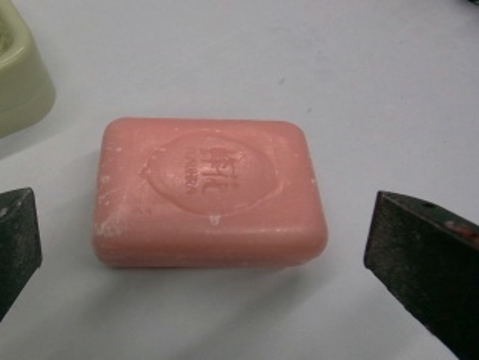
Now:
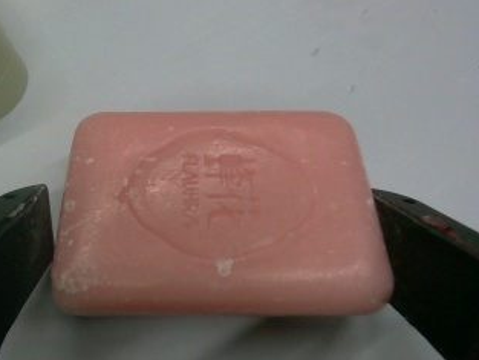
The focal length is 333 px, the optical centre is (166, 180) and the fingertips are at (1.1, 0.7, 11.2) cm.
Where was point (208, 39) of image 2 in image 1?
[200, 67]
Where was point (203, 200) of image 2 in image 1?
[200, 177]
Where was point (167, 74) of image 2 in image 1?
[168, 93]
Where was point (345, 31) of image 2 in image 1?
[304, 66]
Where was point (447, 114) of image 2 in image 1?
[377, 130]
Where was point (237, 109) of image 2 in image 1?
[223, 120]
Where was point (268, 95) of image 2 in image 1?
[245, 111]
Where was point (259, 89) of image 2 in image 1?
[239, 106]
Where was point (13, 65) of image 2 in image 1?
[47, 83]
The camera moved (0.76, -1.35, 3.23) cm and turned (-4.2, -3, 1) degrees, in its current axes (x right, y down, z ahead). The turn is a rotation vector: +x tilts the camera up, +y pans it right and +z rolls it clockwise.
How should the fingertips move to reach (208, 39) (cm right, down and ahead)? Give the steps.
Match in image 1: (200, 67)
Lens distortion: small
Corrected for the turn = (200, 67) rotated by (4.2, 3, -1) degrees = (217, 37)
Shift in x = 217 - 208 = 9 px, too small to triangulate
Depth ≈ 13.9 cm
Right of the camera = (x - centre x) × depth / focal length = (208 - 166) × 13.9 / 333 = 1.8 cm
Down from the camera = (y - centre y) × depth / focal length = (39 - 180) × 13.9 / 333 = -5.9 cm
Offset = (right, down, depth) - fingertips = (1.8, -5.9, 13.9) - (1.1, 0.7, 11.2) = (0.7, -6.6, 2.7) cm
Would the fingertips close on that exact spot? no
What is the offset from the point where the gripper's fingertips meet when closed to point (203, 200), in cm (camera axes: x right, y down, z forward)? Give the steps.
Match in image 1: (200, 177)
Lens distortion: small
Corrected for the turn = (200, 177) rotated by (4.2, 3, -1) degrees = (218, 152)
Shift in y = 152 - 200 = -48 px
Pixels from centre = 152 - 180 = -28 px
Depth = (focal length × move down - pixels from centre × move ahead) / shift = (333 × (-1.35) - (-28) × 3.23) / (-48) = (-449.55 - (-90.44)) / (-48) = -359.11 / (-48) = 7.5 cm
Right of the camera = (x - centre x) × depth / focal length = (203 - 166) × 7.5 / 333 = 0.8 cm
Down from the camera = (y - centre y) × depth / focal length = (200 - 180) × 7.5 / 333 = 0.5 cm
Offset = (right, down, depth) - fingertips = (0.8, 0.5, 7.5) - (1.1, 0.7, 11.2) = (-0.3, -0.2, -3.7) cm
Would the fingertips close on that exact spot? maybe
